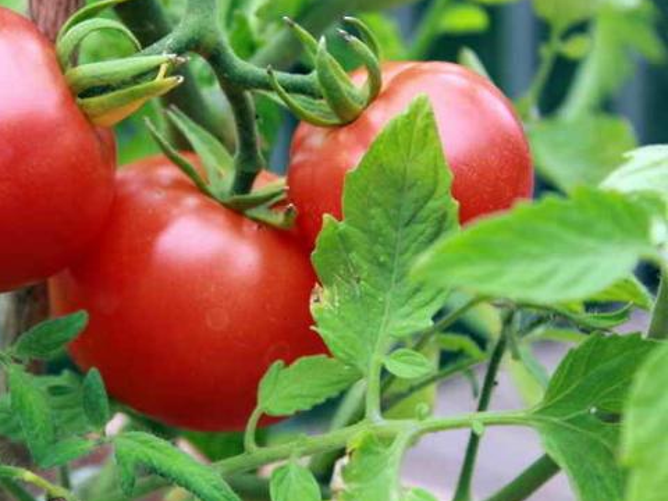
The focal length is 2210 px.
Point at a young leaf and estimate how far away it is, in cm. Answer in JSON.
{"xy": [384, 242], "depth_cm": 46.3}
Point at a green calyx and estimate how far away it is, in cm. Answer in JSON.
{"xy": [221, 174], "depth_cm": 56.1}
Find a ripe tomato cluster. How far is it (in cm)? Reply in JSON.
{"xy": [132, 220], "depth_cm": 54.8}
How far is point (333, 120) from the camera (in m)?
0.519
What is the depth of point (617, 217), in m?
0.390
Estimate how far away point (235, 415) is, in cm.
55.4
